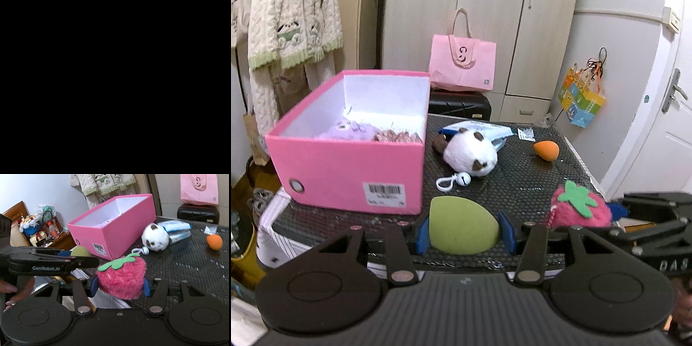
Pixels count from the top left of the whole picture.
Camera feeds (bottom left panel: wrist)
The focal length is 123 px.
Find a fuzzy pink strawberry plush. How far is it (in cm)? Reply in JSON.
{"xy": [121, 277], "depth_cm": 11.7}
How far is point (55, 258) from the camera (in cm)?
13.5
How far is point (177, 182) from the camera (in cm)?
86.5
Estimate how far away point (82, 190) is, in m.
0.92
